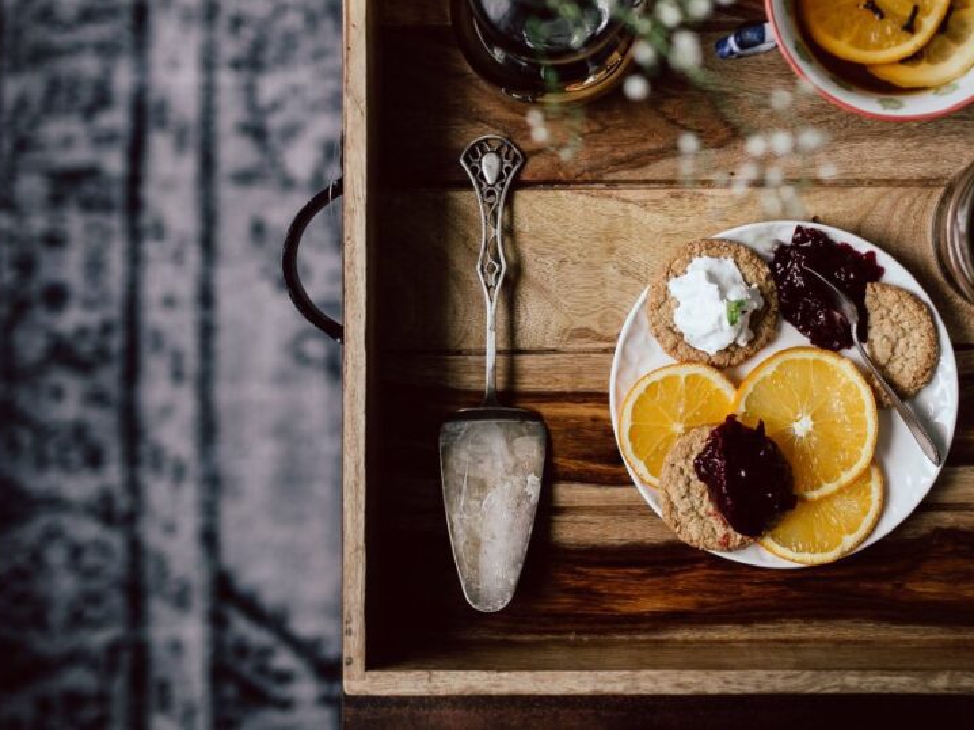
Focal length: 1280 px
Q: How far does the white ceramic plate located at (891,430) lie from the point of view of this shot?
A: 585 millimetres
Q: At what distance from the camera does the wooden serving tray located at (593,225) appear?
A: 594 millimetres
Q: For this image, determine the depth of the oatmeal cookie located at (669,303).
A: 579 millimetres
